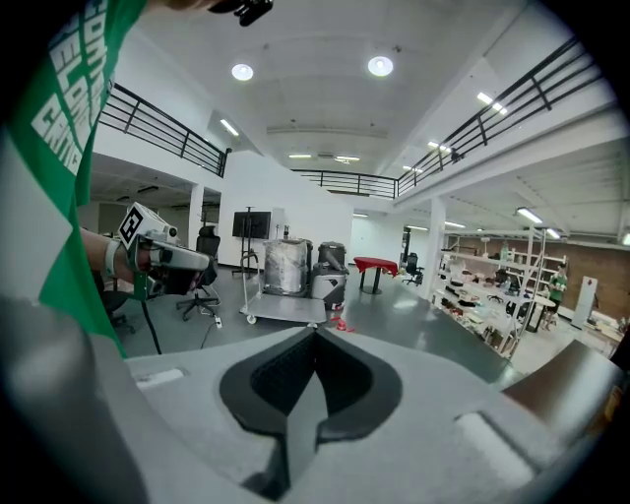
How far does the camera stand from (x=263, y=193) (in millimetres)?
3892

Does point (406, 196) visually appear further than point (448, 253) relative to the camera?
Yes

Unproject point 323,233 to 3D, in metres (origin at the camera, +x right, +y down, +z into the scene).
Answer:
(0.231, -0.535, 3.832)

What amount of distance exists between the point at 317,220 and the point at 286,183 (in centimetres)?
131.5

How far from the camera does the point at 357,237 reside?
20.696 ft

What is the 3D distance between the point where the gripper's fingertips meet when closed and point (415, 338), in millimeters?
2286

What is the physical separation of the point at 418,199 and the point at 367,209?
1919 mm

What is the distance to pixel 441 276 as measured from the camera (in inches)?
108.30

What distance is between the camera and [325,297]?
90.71 inches

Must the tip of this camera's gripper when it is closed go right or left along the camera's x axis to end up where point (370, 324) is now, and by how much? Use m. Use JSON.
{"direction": "right", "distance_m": 0.824}

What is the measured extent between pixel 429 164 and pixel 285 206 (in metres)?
4.387

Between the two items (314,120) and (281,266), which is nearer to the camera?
(281,266)

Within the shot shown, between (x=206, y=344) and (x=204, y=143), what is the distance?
15.300ft

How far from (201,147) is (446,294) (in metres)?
6.766

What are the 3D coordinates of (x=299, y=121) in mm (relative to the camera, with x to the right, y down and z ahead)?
(-627, -5675, 5107)

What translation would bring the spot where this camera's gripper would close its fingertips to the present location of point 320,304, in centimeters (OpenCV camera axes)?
(9.5, 68.6, 202.0)

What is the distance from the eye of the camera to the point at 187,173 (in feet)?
8.801

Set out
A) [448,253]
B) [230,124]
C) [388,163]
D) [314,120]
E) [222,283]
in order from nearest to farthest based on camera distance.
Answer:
[448,253] < [222,283] < [230,124] < [314,120] < [388,163]

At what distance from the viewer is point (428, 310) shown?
7.825ft

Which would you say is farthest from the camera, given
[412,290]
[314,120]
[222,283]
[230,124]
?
[314,120]

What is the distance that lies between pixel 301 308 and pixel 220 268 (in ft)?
11.393

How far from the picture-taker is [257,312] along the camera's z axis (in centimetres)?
171.3

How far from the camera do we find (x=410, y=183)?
4525mm

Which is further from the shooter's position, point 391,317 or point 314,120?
point 314,120

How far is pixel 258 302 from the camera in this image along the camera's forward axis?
1974 mm

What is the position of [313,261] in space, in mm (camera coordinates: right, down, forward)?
(-25, 183, 3910)

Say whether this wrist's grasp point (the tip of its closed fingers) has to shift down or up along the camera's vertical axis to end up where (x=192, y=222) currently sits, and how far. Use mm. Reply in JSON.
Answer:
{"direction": "up", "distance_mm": 878}
